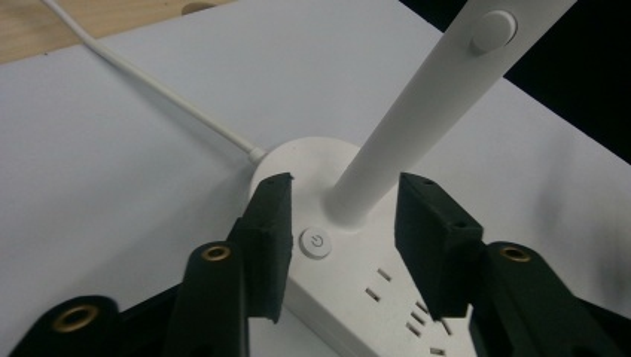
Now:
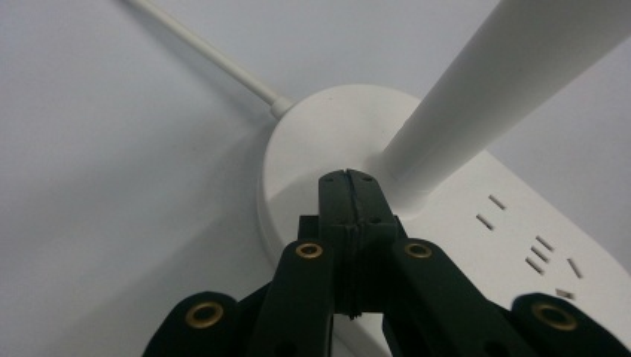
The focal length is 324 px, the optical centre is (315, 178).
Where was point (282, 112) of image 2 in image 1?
[257, 158]
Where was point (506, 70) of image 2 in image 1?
[401, 140]
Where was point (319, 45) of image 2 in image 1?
[281, 102]
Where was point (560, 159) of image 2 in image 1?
[468, 187]
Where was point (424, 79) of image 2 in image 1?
[364, 128]
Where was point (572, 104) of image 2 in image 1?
[476, 145]
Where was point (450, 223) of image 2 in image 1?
[384, 237]
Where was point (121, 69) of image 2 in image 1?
[121, 125]
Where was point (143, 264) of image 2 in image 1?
[151, 282]
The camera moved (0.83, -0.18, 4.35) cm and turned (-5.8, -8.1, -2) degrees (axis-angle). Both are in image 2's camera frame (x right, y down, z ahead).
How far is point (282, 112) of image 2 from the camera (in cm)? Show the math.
Match in image 1: (257, 158)
Lens distortion: small
Corrected for the turn = (257, 158) rotated by (5.8, 8.1, 2) degrees = (304, 124)
Shift in x = 304 - 282 = 22 px
Pixels from centre = 304 - 315 = -11 px
Depth = (focal length * move right - pixels from centre * move ahead) / shift = (324 * 0.83 - (-11) * 4.35) / 22 = (268.92 - (-47.85)) / 22 = 316.77 / 22 = 14.4 cm
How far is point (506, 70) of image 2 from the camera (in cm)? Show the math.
Match in image 1: (401, 140)
Lens distortion: small
Corrected for the turn = (401, 140) rotated by (5.8, 8.1, 2) degrees = (456, 107)
Shift in x = 456 - 506 = -50 px
Pixels from centre = 456 - 315 = 141 px
Depth = (focal length * move right - pixels from centre * move ahead) / shift = (324 * 0.83 - 141 * 4.35) / (-50) = (268.92 - 613.35) / (-50) = -344.43 / (-50) = 6.9 cm
